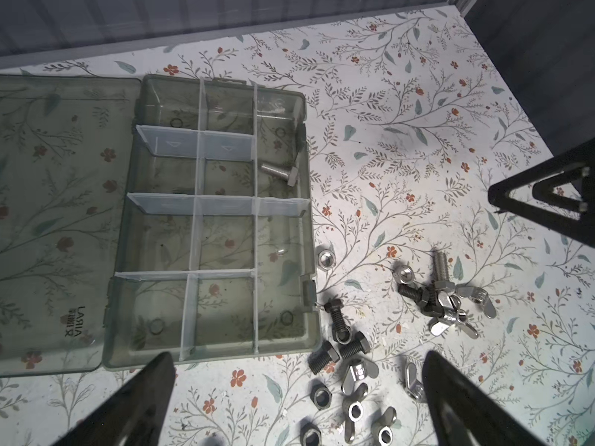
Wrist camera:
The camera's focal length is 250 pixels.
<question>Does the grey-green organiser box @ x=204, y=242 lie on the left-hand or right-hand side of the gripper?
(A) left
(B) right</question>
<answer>A</answer>
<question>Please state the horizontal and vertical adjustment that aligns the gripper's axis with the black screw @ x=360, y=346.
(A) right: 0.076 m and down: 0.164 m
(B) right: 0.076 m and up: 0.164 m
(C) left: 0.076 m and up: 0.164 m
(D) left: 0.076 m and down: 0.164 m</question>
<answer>A</answer>
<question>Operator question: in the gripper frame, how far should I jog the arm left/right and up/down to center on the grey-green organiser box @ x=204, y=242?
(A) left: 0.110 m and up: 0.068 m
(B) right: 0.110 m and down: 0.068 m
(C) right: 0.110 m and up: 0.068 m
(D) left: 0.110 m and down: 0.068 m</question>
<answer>D</answer>
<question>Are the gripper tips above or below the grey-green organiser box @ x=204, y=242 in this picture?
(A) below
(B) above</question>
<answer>A</answer>
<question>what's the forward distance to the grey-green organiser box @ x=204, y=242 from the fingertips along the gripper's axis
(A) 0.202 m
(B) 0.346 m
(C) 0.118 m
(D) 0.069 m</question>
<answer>A</answer>
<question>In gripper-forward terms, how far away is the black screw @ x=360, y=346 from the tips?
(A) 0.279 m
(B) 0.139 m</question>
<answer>B</answer>
